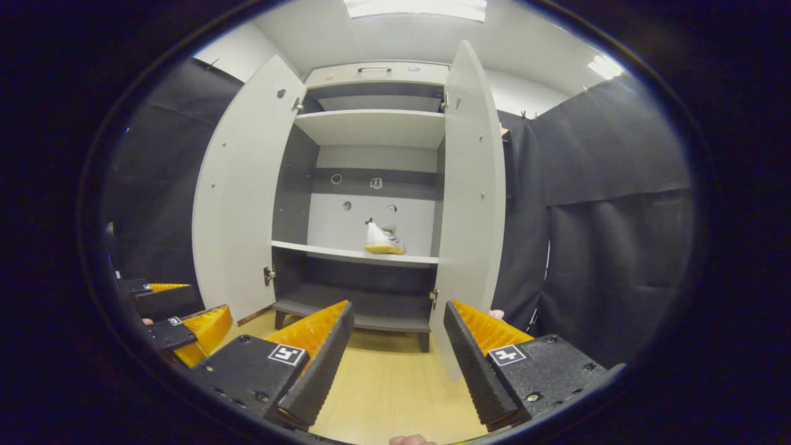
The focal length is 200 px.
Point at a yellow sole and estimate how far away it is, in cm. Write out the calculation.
Position in the image: (374, 248)
Edge pixels: (365, 248), (401, 249)
Size in the image = √((401 - 365)² + (249 - 248)²) = 36 px
Actual size ≈ 8.6 cm
Distance from the camera = focal length × actual size / size in the image = 200 × 8.6 / 36 = 47.8 cm
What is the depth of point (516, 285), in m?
0.937
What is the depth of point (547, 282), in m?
0.883
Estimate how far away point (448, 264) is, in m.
0.381
